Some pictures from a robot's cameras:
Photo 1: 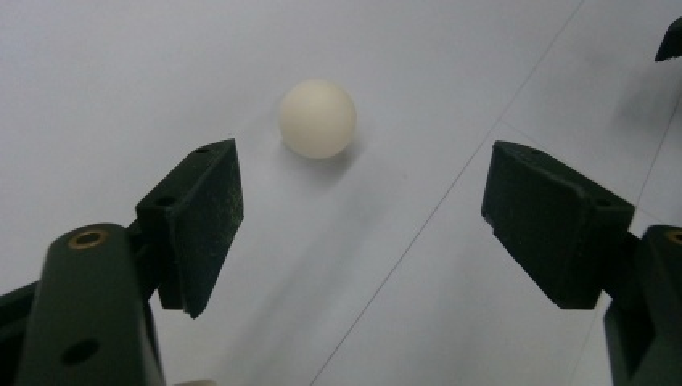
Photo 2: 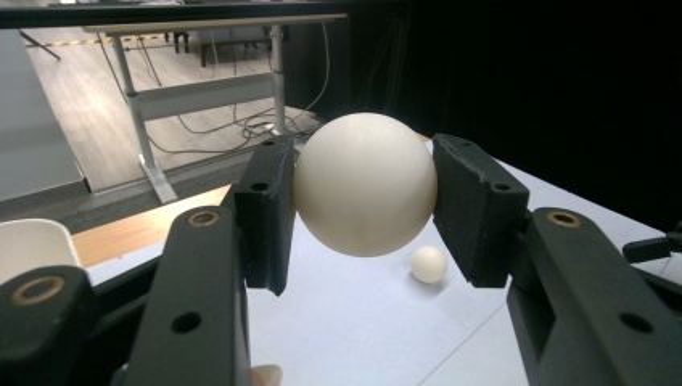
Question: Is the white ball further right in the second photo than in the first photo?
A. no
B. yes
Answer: B. yes

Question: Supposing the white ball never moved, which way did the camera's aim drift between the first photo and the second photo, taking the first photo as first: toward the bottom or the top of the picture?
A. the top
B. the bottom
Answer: A. the top

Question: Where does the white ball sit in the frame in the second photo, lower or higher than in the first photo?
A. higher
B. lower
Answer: B. lower

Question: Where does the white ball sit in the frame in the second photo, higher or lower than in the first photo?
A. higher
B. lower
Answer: B. lower

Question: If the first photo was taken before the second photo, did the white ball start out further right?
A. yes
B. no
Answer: B. no

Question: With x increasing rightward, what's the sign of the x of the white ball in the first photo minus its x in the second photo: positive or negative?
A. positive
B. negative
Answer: B. negative

